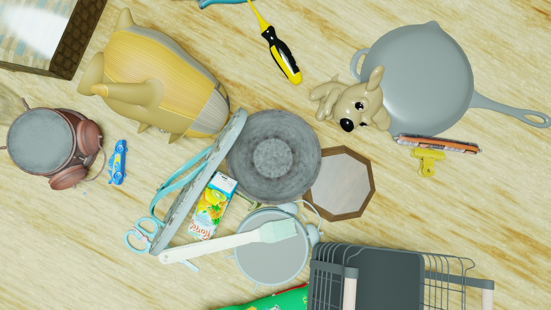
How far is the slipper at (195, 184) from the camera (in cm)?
58.9
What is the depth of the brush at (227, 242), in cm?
60.8
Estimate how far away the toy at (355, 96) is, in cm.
62.2
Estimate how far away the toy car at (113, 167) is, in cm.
63.8
